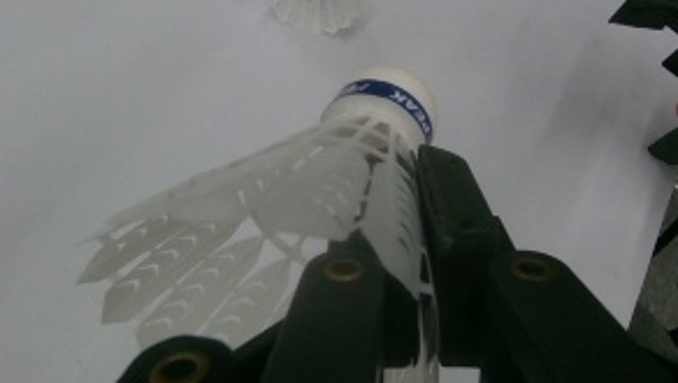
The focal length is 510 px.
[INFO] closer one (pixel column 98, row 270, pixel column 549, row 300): pixel column 549, row 300
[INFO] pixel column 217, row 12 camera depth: 32.5cm
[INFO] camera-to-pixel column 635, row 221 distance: 36.1cm
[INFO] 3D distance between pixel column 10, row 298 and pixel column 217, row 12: 19.9cm
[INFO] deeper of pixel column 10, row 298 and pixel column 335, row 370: pixel column 10, row 298
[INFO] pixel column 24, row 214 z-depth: 25.6cm
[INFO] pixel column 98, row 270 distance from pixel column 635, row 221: 35.1cm
